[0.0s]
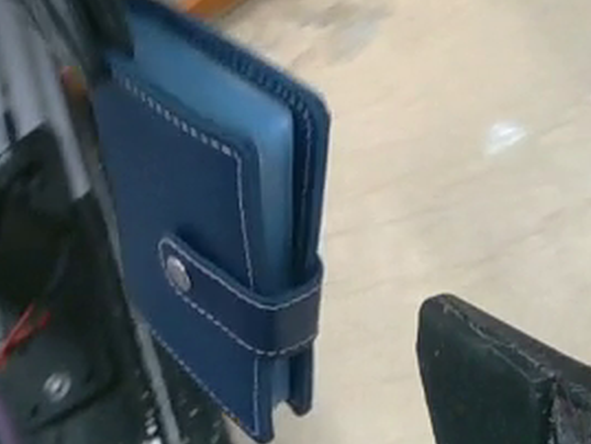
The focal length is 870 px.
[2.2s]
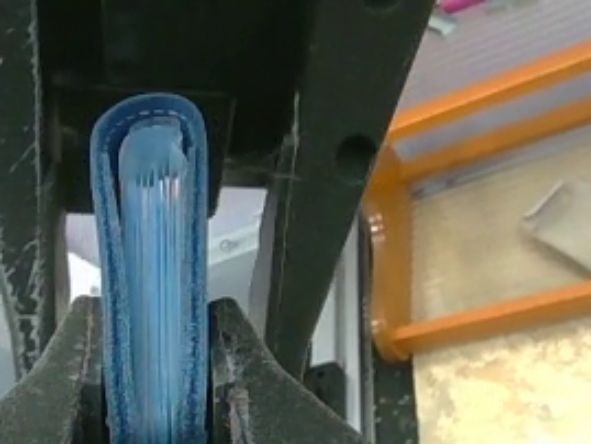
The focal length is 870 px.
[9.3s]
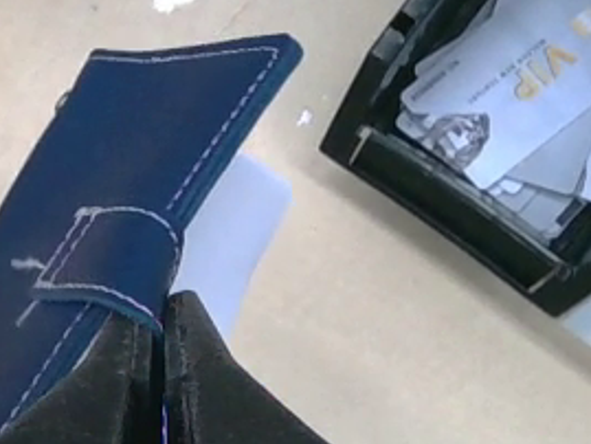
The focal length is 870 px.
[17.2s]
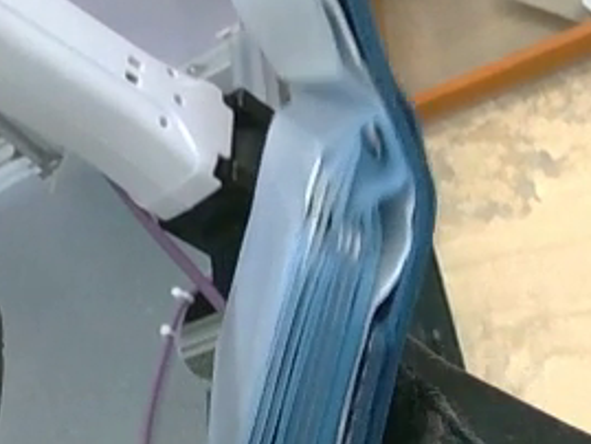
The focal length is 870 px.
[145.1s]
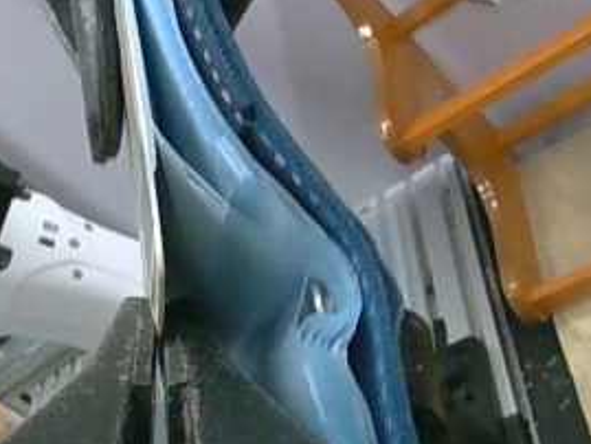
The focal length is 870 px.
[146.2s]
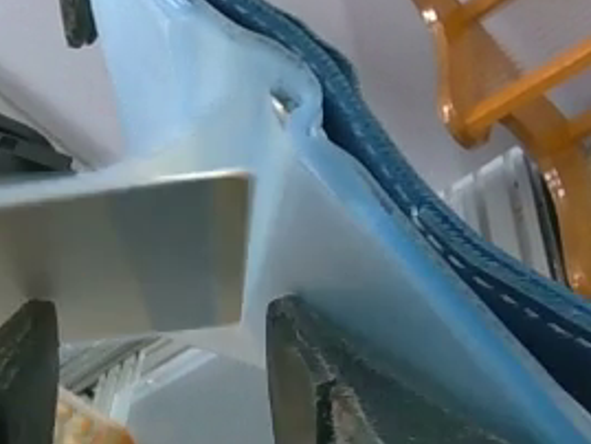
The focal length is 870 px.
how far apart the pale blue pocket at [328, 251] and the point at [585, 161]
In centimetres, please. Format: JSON {"answer_cm": 60.0}
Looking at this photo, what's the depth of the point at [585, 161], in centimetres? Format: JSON {"answer_cm": 68.8}
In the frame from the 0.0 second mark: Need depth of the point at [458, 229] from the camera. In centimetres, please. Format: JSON {"answer_cm": 40.8}
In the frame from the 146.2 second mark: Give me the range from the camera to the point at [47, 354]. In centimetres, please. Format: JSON {"answer_cm": 13.2}
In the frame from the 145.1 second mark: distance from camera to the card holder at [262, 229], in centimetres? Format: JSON {"answer_cm": 12.5}
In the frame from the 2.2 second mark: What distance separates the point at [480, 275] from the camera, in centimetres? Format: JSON {"answer_cm": 62.0}
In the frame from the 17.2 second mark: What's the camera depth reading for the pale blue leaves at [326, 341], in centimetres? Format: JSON {"answer_cm": 9.0}
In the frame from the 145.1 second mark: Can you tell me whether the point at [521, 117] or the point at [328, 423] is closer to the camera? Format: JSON {"answer": "point at [328, 423]"}
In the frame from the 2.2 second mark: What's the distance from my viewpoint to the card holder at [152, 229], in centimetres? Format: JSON {"answer_cm": 13.0}
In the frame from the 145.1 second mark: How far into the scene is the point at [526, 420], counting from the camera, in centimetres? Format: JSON {"answer_cm": 57.1}
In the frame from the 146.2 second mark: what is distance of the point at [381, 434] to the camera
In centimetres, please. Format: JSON {"answer_cm": 8.8}
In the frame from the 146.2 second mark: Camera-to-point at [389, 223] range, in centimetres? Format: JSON {"answer_cm": 12.1}
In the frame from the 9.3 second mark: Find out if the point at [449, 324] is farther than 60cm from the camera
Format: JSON {"answer": false}
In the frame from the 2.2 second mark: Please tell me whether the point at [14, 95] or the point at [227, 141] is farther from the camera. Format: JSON {"answer": "point at [227, 141]"}
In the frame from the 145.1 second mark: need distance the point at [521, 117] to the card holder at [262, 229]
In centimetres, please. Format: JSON {"answer_cm": 61.5}
